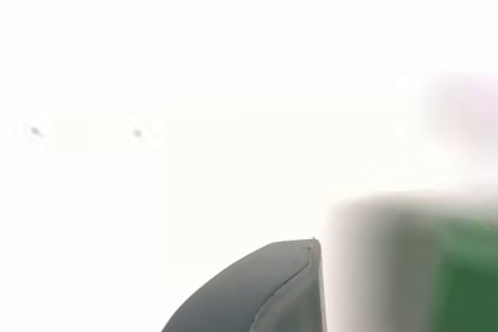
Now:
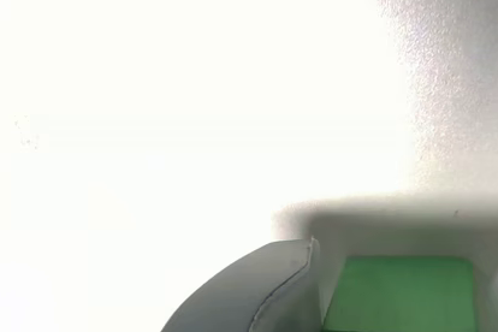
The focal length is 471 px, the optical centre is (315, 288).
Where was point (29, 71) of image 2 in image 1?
[263, 76]
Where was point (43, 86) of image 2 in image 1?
[270, 88]
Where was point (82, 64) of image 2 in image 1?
[307, 78]
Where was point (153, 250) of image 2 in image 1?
[309, 222]
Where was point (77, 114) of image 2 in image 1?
[288, 112]
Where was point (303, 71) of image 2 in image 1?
[470, 110]
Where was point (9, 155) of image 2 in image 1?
[217, 133]
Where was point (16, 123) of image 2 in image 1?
[235, 110]
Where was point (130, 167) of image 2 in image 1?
[315, 156]
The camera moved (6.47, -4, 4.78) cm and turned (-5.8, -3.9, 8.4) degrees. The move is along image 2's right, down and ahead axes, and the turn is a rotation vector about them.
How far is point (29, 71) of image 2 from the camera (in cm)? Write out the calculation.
In image 1: (263, 76)
Lens distortion: small
With the camera's turn undone = (263, 76) rotated by (5.8, 3.9, -8.4) degrees = (258, 26)
Parallax in x = 258 − 29 = 229 px
Pixels from centre = 258 − 315 = -57 px
Depth = (focal length × move right − pixels from centre × move ahead) / parallax = (471 × 6.47 − (-57) × 4.78) / 229 = (3047.37 − (-272.46)) / 229 = 3319.83 / 229 = 14.5 cm
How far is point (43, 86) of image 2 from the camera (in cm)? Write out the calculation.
In image 1: (270, 88)
Lens distortion: small
With the camera's turn undone = (270, 88) rotated by (5.8, 3.9, -8.4) degrees = (267, 38)
Parallax in x = 267 − 43 = 224 px
Pixels from centre = 267 − 315 = -48 px
Depth = (focal length × move right − pixels from centre × move ahead) / parallax = (471 × 6.47 − (-48) × 4.78) / 224 = (3047.37 − (-229.44)) / 224 = 3276.81 / 224 = 14.6 cm
